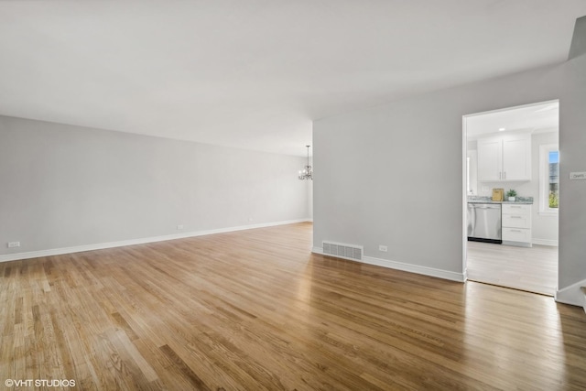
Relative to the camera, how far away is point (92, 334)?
2.31 metres

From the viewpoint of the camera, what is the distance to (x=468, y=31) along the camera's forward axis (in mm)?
2336

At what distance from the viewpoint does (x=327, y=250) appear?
16.7 feet

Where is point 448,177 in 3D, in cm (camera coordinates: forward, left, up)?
(366, -232, 27)

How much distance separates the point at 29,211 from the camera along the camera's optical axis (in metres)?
5.09

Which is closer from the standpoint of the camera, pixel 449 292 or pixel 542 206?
pixel 449 292

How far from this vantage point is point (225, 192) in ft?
27.5

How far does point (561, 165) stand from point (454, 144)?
1137mm

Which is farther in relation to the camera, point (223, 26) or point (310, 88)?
point (310, 88)

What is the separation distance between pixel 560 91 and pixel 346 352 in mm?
3787

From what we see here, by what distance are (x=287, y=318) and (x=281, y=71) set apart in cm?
293

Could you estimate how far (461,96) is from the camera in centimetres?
352

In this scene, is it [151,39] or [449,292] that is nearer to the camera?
[151,39]

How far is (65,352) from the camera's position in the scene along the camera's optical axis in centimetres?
204

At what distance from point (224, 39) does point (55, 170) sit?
18.0 ft

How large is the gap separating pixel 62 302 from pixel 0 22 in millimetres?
2988

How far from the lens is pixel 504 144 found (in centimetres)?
614

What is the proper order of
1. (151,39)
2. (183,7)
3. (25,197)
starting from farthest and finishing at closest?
(25,197)
(151,39)
(183,7)

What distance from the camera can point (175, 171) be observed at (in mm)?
7168

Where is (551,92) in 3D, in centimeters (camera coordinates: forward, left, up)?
(292, -309, 123)

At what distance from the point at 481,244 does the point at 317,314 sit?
5368 mm

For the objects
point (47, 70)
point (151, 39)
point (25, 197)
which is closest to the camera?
point (151, 39)

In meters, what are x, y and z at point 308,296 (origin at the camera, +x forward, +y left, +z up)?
(3.10, -0.19, -1.28)
